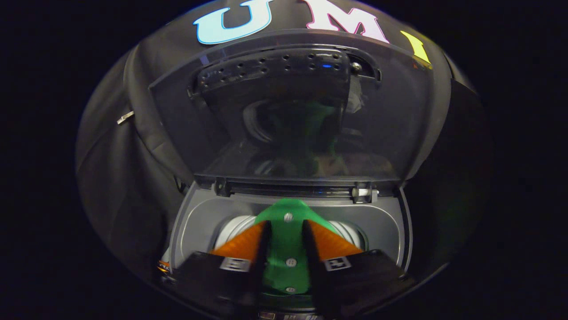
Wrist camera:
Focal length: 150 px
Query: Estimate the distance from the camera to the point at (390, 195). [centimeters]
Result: about 18 cm
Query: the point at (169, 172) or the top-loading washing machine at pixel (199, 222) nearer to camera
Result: the top-loading washing machine at pixel (199, 222)
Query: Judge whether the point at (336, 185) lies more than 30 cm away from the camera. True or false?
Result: false
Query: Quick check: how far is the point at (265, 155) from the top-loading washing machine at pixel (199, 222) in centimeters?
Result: about 19 cm
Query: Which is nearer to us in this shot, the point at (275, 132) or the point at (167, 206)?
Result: the point at (275, 132)
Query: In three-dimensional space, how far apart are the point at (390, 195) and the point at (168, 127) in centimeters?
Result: about 35 cm
